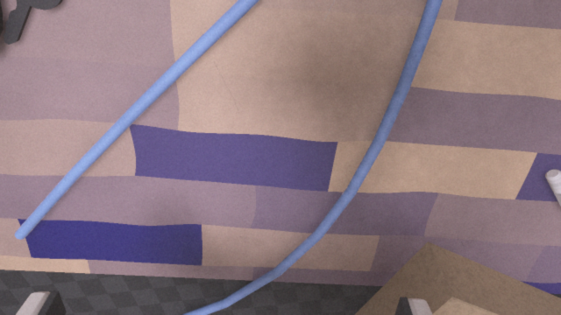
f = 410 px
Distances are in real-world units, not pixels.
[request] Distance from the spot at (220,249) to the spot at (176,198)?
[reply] About 1.7 in, straight-line.
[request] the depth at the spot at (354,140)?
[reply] 7.8 in or so.
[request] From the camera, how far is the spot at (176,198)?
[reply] I'd say 8.6 in.
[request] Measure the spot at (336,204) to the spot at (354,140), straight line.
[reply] They're about 1.5 in apart.
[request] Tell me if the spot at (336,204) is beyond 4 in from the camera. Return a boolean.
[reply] True
